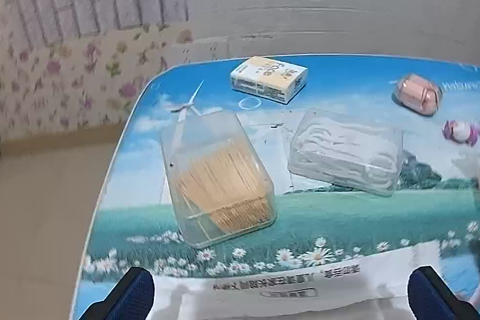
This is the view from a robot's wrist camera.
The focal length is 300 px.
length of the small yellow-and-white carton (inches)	3
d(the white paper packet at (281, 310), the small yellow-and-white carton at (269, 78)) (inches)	8
